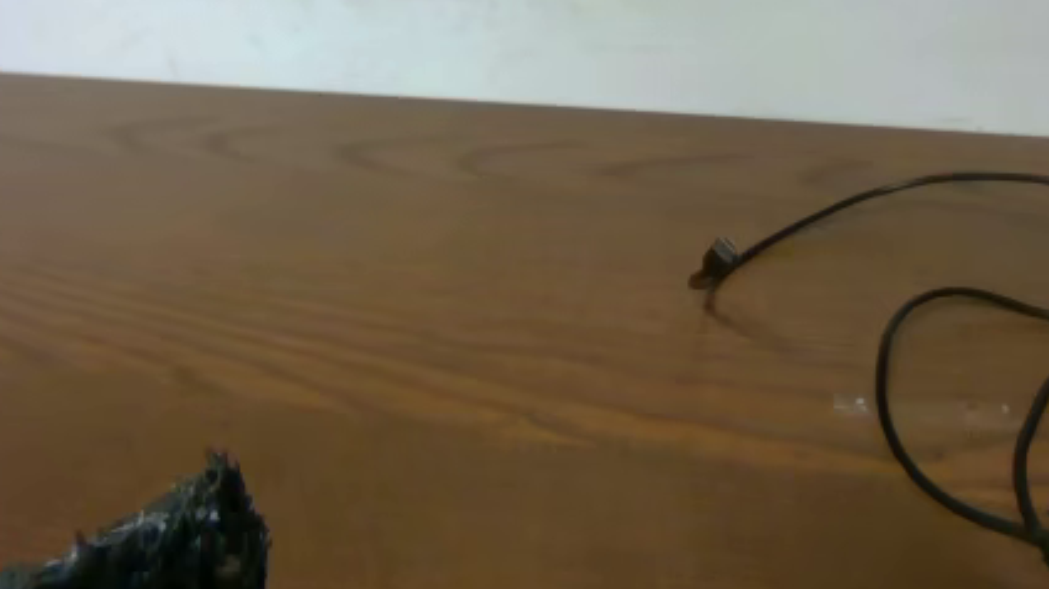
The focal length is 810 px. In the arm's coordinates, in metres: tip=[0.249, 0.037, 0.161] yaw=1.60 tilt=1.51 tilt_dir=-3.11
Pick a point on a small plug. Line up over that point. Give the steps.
Small plug: pixel (721, 258)
Going straight down, the gripper lands: below the picture
Gap right in the picture ≈ 0.049 m
Gap up in the picture ≈ 0.309 m
Picture right, in the arm's axes = (cos(yaw), sin(yaw)) = (cos(1.60), sin(1.60)) = (-0.029, 1.000)
Picture up, in the arm's axes = (-sin(yaw), cos(yaw)) = (-1.000, -0.029)
Move = gap right · picture right + gap up · picture up = 0.049 · (-0.029, 1.000) + 0.309 · (-1.000, -0.029) = (-0.310, 0.040) m
New position = tip + move = (0.249, 0.037) + (-0.310, 0.040) = (-0.061, 0.077) m
Length of the move = √((-0.310)² + 0.040²) = 0.313 m
Lined up before the move (within 0.02 m)? 0.313 ≥ 0.02, so no
